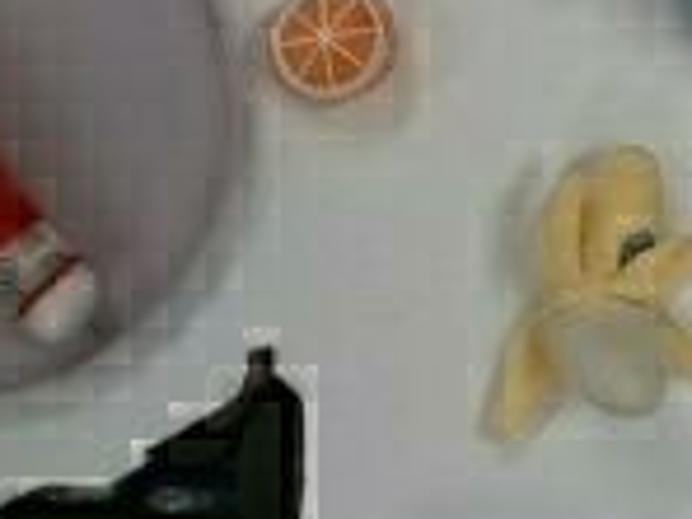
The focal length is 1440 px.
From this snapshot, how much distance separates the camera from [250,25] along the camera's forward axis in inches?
24.02

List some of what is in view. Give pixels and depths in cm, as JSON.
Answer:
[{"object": "orange slice", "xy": [329, 39], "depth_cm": 58.8}, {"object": "pale yellow banana", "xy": [596, 282], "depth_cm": 59.7}]

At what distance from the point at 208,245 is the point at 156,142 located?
4.9 cm

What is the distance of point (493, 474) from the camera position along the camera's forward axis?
631mm

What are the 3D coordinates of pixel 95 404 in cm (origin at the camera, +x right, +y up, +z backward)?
(-10.7, -6.2, -62.3)

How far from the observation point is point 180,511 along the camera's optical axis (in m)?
0.12

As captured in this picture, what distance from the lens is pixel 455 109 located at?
0.62m

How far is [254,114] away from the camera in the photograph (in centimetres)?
61.3

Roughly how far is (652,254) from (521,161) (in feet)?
0.23

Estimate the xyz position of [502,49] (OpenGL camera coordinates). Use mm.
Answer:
(68, 92, -624)

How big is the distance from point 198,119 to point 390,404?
0.486 ft

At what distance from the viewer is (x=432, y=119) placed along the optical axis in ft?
2.04

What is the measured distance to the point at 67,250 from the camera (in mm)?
590

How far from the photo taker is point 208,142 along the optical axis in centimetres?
61.1

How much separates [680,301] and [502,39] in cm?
13.7
